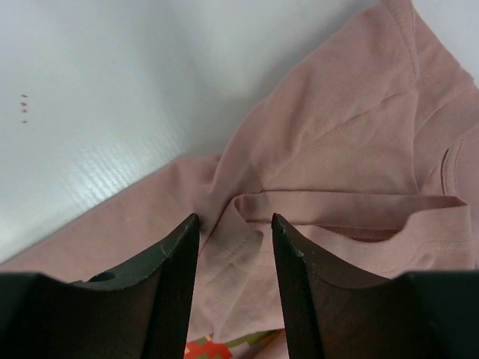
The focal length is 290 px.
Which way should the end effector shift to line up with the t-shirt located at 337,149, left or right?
I'm going with right.
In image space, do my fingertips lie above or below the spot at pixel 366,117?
In the picture, the fingertips are below the spot at pixel 366,117.
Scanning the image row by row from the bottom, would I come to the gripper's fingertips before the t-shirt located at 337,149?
Yes.
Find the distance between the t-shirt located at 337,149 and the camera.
Close to 159 millimetres.
